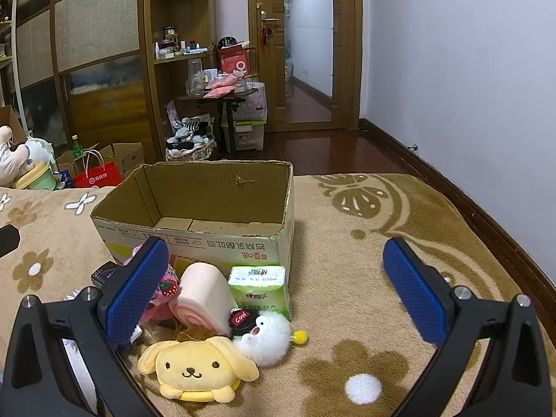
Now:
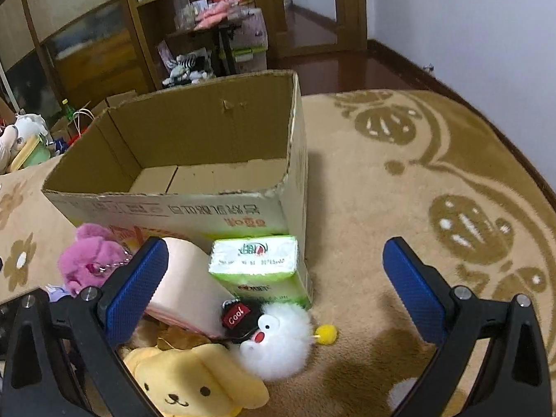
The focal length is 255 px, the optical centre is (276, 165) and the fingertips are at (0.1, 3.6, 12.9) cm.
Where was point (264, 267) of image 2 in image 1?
[264, 282]
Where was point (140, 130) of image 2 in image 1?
[168, 186]
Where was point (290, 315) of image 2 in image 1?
[277, 317]
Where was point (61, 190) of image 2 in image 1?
[113, 219]
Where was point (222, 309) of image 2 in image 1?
[230, 314]
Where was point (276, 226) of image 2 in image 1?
[273, 259]
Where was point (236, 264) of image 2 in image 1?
[247, 280]
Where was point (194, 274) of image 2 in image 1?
[217, 285]
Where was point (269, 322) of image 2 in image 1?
[263, 320]
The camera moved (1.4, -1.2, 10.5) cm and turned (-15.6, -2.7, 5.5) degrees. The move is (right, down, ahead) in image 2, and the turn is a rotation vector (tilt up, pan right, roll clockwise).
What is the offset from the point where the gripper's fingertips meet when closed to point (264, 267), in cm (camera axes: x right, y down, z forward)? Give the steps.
In image 1: (264, 282)
Lens distortion: too large to triangulate
Estimated depth ≈ 13.5 cm
Right of the camera ≈ -0.7 cm
Down from the camera ≈ 5.7 cm
Offset = (right, down, depth) - fingertips = (-0.7, 5.7, 13.5) - (0.1, 3.6, 12.9) = (-0.8, 2.1, 0.6) cm
Between the fingers? no
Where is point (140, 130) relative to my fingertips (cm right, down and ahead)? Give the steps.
In image 1: (168, 186)
Lens distortion: too large to triangulate
Estimated depth ≈ 28.8 cm
Right of the camera ≈ -17.3 cm
Down from the camera ≈ -4.5 cm
Offset = (right, down, depth) - fingertips = (-17.3, -4.5, 28.8) - (0.1, 3.6, 12.9) = (-17.4, -8.1, 15.9) cm
Between the fingers? no
